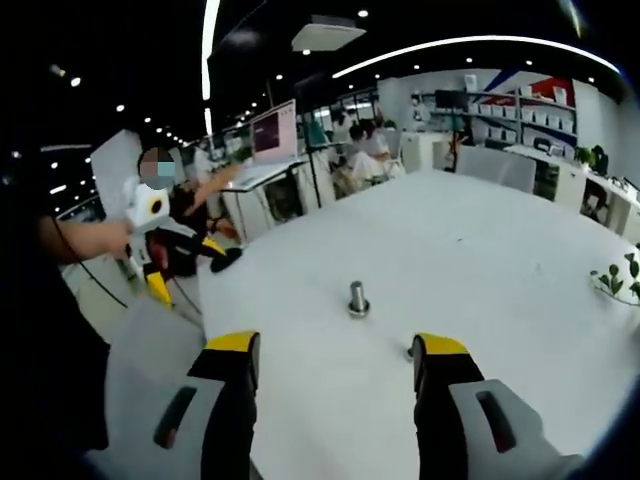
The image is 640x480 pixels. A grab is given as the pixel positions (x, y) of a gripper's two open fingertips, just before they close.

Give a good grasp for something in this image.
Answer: [[341, 308], [373, 289]]

